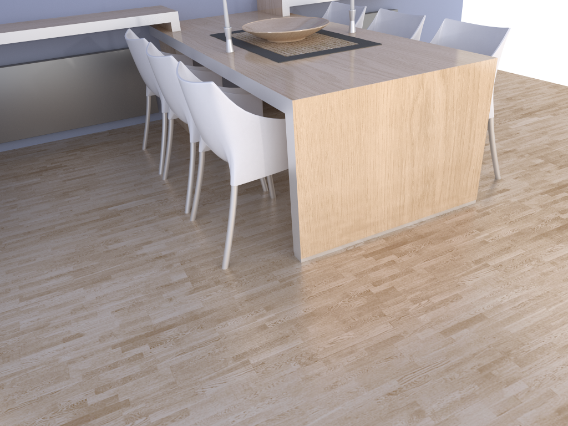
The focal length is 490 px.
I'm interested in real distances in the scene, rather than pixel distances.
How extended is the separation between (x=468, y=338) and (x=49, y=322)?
1.55 m

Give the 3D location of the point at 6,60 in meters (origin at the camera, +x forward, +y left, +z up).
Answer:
(3.33, 1.88, 1.03)

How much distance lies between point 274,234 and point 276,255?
0.58 feet

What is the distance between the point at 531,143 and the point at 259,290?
6.97ft

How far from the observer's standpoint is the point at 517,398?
4.80 feet

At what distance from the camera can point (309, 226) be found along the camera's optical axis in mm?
2063

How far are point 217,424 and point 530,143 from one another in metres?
2.63

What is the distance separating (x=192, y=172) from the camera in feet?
8.24

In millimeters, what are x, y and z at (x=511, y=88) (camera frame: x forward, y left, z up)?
(4113, -1899, 1041)

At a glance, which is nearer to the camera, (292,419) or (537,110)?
(292,419)

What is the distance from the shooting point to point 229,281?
6.72ft

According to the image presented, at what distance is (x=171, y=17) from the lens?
3.25 m

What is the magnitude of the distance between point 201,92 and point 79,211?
123cm

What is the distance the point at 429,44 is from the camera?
2461 mm

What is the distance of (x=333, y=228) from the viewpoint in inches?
83.8

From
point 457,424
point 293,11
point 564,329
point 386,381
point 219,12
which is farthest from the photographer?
point 293,11

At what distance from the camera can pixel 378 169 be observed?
2.10 metres

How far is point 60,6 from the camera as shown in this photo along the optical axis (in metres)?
3.34

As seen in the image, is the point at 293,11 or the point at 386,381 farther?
the point at 293,11

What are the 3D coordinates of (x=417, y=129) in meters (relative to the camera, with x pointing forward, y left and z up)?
(2.11, -0.57, 0.36)

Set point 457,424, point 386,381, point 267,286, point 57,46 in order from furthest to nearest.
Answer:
point 57,46
point 267,286
point 386,381
point 457,424

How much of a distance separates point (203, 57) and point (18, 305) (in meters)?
1.50

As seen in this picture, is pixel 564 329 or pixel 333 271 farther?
pixel 333 271
